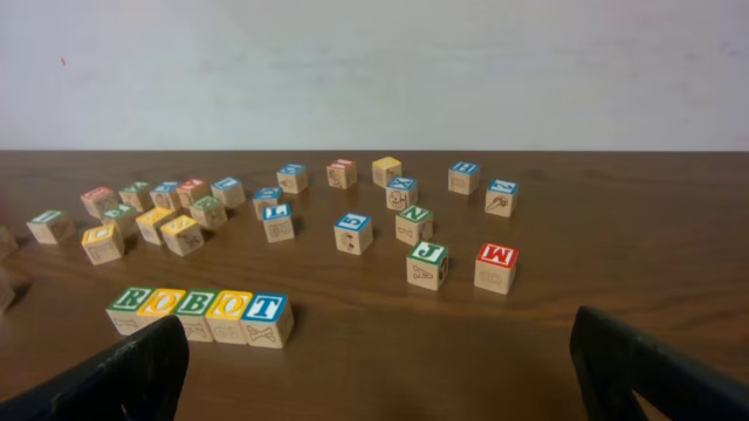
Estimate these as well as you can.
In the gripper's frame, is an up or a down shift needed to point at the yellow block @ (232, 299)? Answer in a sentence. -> In the gripper frame, pointing straight at the yellow block @ (232, 299) requires the gripper to move down.
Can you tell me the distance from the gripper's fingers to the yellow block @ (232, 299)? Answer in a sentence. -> The fingertips are 246 millimeters from the yellow block @ (232, 299).
